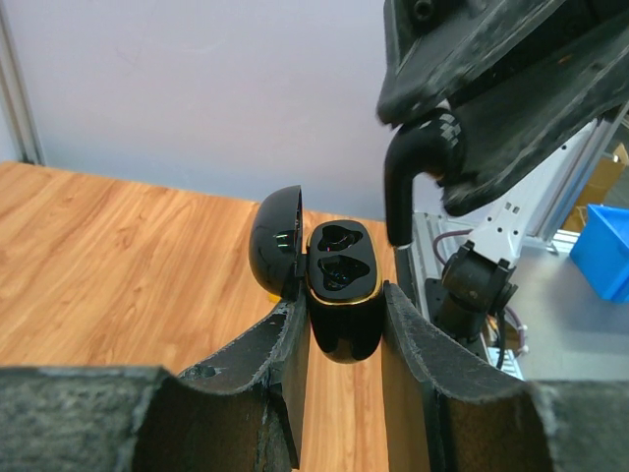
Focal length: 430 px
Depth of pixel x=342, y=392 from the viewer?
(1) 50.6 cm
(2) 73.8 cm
(1)

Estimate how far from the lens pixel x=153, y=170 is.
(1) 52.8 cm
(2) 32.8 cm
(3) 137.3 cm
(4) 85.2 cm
(4)

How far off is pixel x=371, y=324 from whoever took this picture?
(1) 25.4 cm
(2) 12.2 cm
(2)

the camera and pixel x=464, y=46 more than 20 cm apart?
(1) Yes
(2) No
(2)

